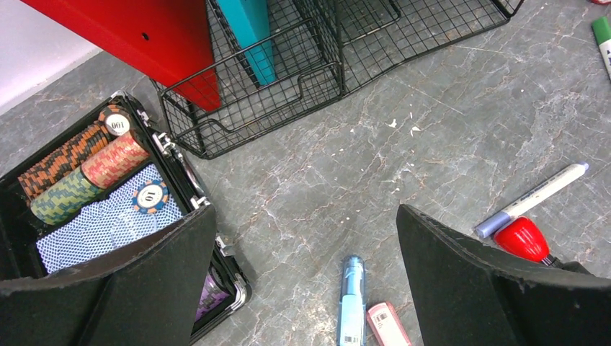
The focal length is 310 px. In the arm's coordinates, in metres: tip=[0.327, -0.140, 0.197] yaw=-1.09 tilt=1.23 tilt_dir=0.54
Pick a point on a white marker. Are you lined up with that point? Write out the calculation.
White marker: at (567, 176)
Going straight down, the gripper lands at: (341, 251)
Gap right in the image ≈ 0.222 m
Gap up in the image ≈ 0.063 m
Image right, in the arm's axes = (cos(yaw), sin(yaw)) = (cos(-1.09), sin(-1.09)) = (0.462, -0.887)
Image up, in the arm's axes = (-sin(yaw), cos(yaw)) = (0.887, 0.462)
Move = gap right * image right + gap up * image up = 0.222 * (0.462, -0.887) + 0.063 * (0.887, 0.462) = (0.158, -0.168) m
New position = tip + move = (0.327, -0.140) + (0.158, -0.168) = (0.485, -0.308) m
Distance to move = sqrt(0.158^2 + (-0.168)^2) = 0.231 m
Lined up (within 0.02 m)? 0.231 >= 0.02, so no
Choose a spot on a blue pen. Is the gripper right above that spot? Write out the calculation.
Blue pen: at (351, 318)
Going straight down, the gripper lands at: (341, 251)
Gap right in the image ≈ 0.008 m
Gap up in the image ≈ -0.063 m
Image right, in the arm's axes = (cos(yaw), sin(yaw)) = (cos(-1.09), sin(-1.09)) = (0.462, -0.887)
Image up, in the arm's axes = (-sin(yaw), cos(yaw)) = (0.887, 0.462)
Move = gap right * image right + gap up * image up = 0.008 * (0.462, -0.887) + (-0.063) * (0.887, 0.462) = (-0.052, -0.036) m
New position = tip + move = (0.327, -0.140) + (-0.052, -0.036) = (0.275, -0.176) m
Distance to move = sqrt((-0.052)^2 + (-0.036)^2) = 0.063 m
Lined up (within 0.02 m)? 0.063 >= 0.02, so no
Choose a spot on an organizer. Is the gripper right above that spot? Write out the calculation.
Organizer: at (331, 36)
Going straight down, the gripper lands at: (341, 251)
Gap right in the image ≈ 0.008 m (as if seen from straight overhead; perspective puts the point's pixel left of the landing spot)
Gap up in the image ≈ 0.192 m
Image right, in the arm's axes = (cos(yaw), sin(yaw)) = (cos(-1.09), sin(-1.09)) = (0.462, -0.887)
Image up, in the arm's axes = (-sin(yaw), cos(yaw)) = (0.887, 0.462)
Move = gap right * image right + gap up * image up = 0.008 * (0.462, -0.887) + 0.192 * (0.887, 0.462) = (0.174, 0.082) m
New position = tip + move = (0.327, -0.140) + (0.174, 0.082) = (0.501, -0.058) m
Distance to move = sqrt(0.174^2 + 0.082^2) = 0.192 m
Lined up (within 0.02 m)? 0.192 >= 0.02, so no
